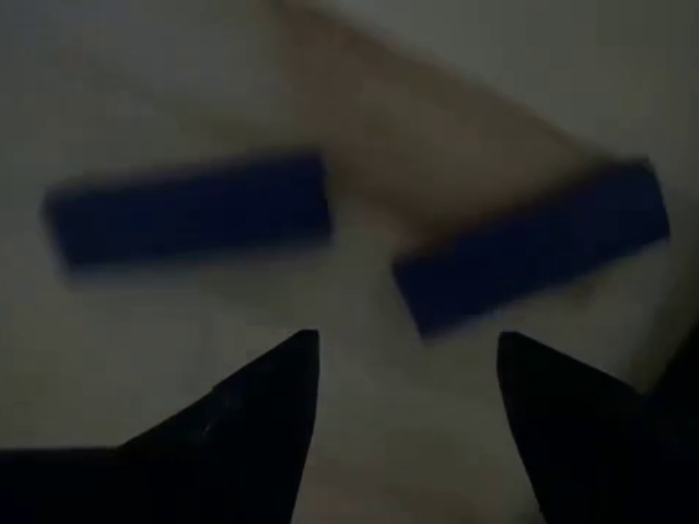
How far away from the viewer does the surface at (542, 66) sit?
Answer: 126 millimeters
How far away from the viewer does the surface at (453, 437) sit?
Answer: 162 millimeters
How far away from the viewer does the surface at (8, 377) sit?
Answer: 160 millimeters
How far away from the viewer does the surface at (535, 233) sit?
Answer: 135 millimeters
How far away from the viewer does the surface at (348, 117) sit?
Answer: 132 millimeters
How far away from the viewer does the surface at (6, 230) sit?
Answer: 145 millimeters
